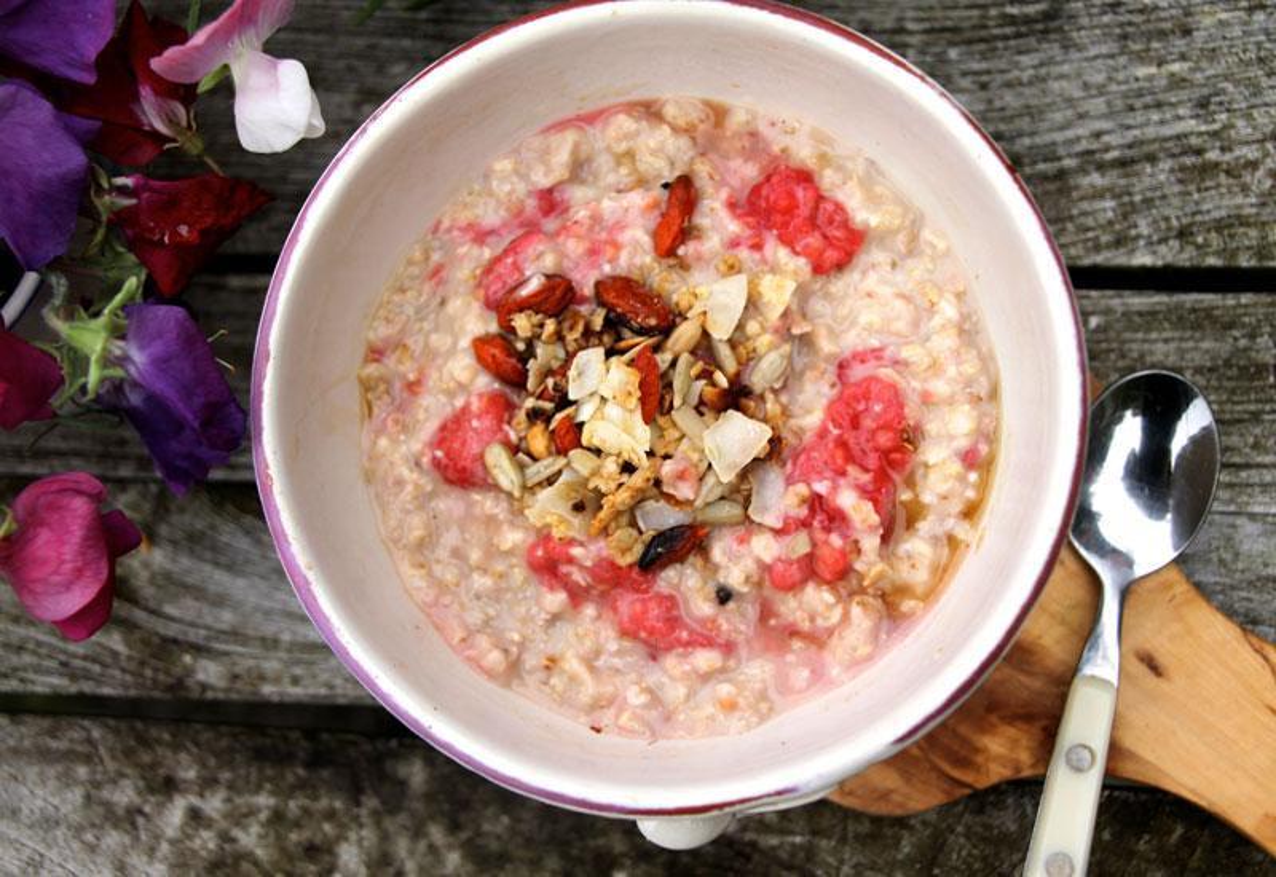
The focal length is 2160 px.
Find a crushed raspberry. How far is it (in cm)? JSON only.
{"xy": [838, 460], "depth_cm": 40.3}
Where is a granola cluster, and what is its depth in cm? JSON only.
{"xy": [645, 401], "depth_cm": 41.0}
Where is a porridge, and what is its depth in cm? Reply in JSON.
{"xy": [675, 418], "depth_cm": 41.1}
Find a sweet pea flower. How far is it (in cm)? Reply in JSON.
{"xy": [174, 394], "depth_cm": 41.1}
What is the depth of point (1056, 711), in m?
0.440
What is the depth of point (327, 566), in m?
0.403
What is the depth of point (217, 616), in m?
0.477
